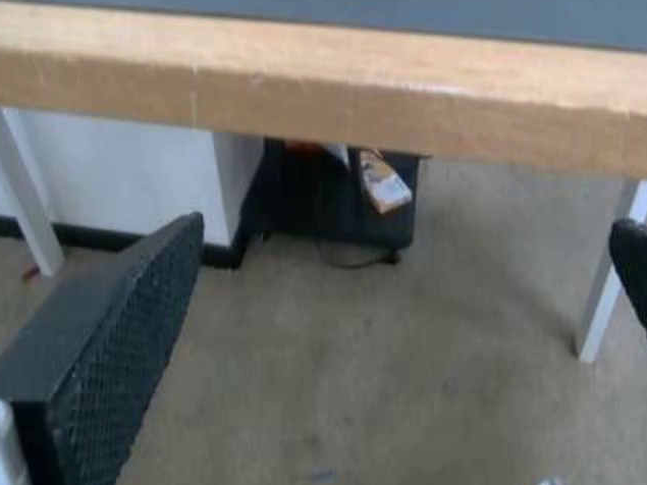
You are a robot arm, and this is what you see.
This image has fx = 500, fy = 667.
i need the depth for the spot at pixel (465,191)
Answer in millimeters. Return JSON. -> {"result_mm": 1344}
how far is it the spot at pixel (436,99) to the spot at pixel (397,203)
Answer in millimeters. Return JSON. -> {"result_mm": 1030}
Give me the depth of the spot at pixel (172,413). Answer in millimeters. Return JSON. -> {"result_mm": 971}
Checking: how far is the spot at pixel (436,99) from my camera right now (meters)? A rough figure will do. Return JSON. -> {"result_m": 0.16}
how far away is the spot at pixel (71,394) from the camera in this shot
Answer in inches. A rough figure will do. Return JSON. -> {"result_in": 3}
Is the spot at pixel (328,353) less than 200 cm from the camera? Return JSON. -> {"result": true}
